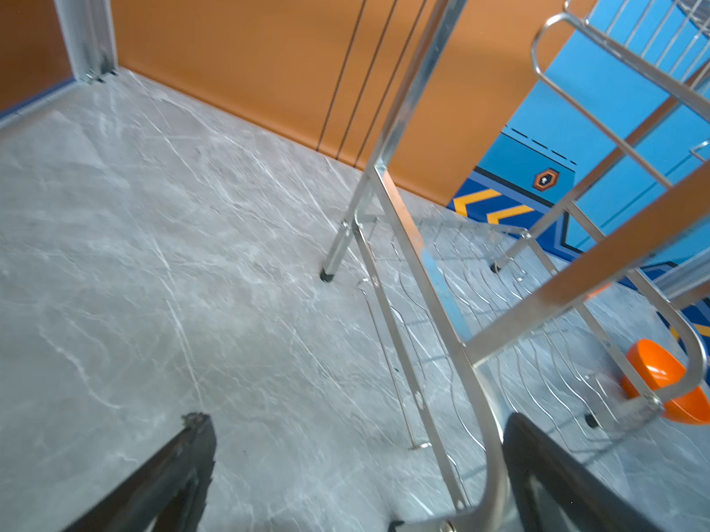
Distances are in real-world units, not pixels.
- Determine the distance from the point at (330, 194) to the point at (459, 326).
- 32.7 cm
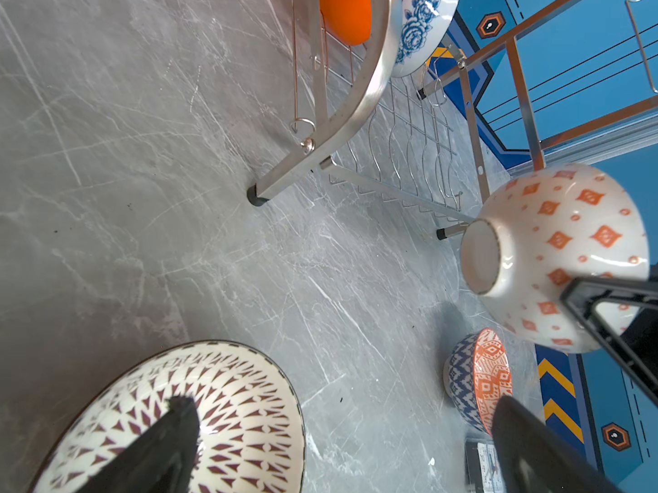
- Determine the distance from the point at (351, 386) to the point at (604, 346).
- 19.5 cm
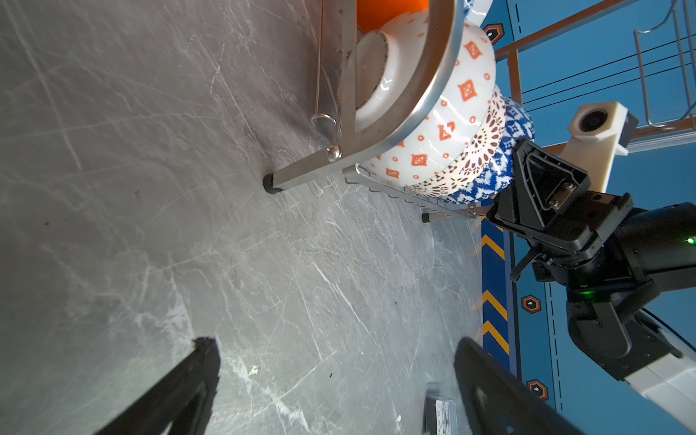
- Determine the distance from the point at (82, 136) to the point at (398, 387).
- 39.1 cm
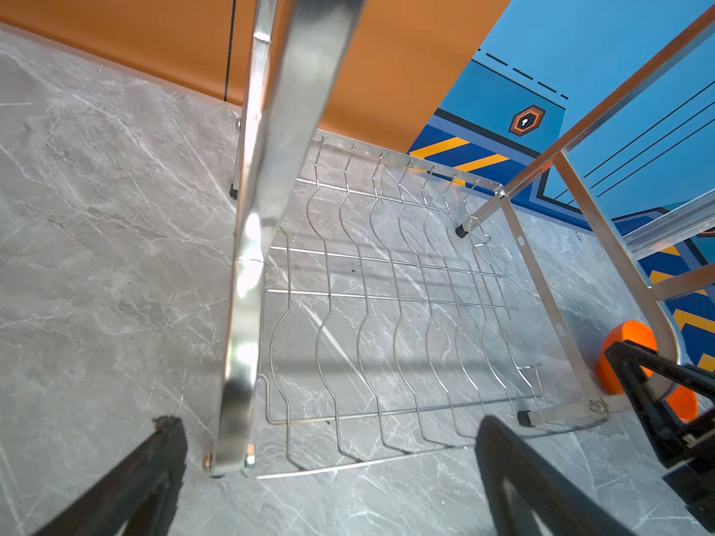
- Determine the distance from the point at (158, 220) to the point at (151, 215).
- 0.8 cm
